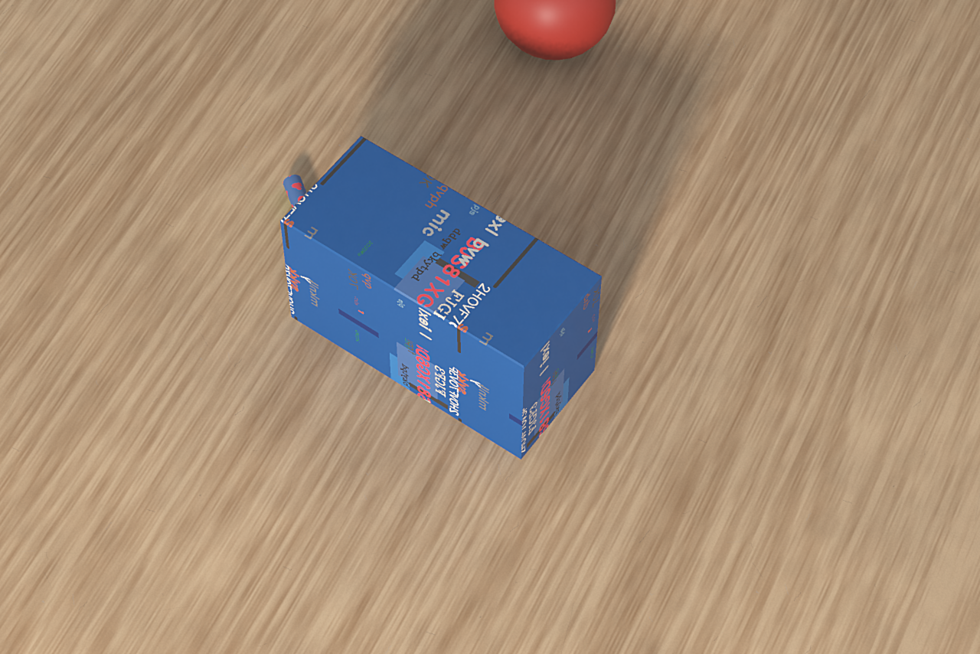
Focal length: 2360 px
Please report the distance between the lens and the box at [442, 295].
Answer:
1.16 m
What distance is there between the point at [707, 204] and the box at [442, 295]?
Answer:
0.21 m
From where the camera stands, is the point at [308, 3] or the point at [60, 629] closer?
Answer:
the point at [60, 629]
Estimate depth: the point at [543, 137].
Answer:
1.33 m
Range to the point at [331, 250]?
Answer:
1.17 m
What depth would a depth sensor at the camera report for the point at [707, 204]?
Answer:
1.30 m
